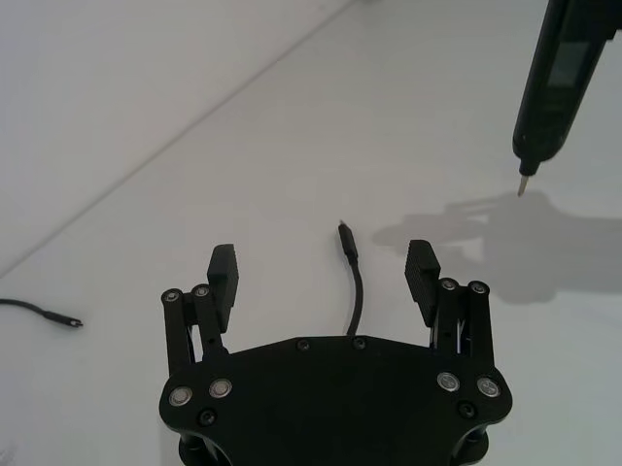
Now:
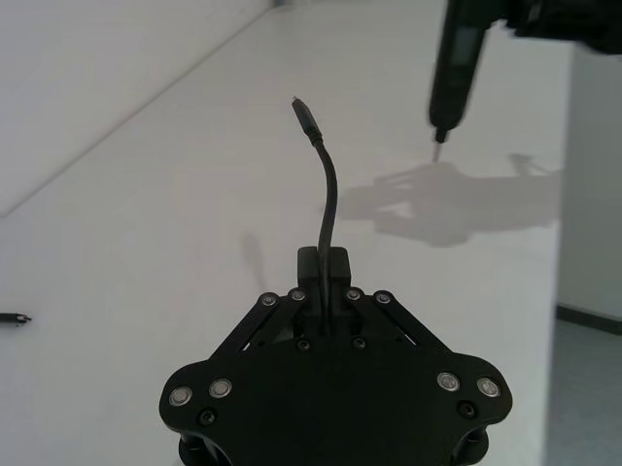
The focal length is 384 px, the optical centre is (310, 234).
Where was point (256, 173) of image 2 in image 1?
[314, 187]
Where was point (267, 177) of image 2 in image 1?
[326, 192]
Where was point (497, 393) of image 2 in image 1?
on the gripper
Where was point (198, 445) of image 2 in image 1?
on the gripper
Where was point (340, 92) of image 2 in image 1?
[421, 96]
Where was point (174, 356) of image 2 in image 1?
hidden
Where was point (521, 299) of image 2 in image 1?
out of view
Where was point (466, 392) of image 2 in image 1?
on the gripper
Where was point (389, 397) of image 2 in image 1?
on the gripper
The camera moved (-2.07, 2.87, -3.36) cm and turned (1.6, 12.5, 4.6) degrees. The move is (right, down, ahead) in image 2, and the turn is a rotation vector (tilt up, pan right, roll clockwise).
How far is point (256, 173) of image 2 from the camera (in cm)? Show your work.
In image 1: (314, 187)
Lens distortion: small
With the camera's turn undone = (314, 187) rotated by (-1.6, -12.5, -4.6) degrees = (226, 200)
Shift in x = 226 − 256 = -30 px
Pixels from centre = 226 − 310 = -84 px
Depth = (focal length × move right − pixels from centre × move ahead) / shift = (384 × (-2.07) − (-84) × (-3.36)) / (-30) = (-794.88 − 282.24) / (-30) = -1077.12 / (-30) = 35.9 cm
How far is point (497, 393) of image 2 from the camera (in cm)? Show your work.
In image 1: it moves with the camera, so can't triangulate
Depth by eye ≈ 10.3 cm
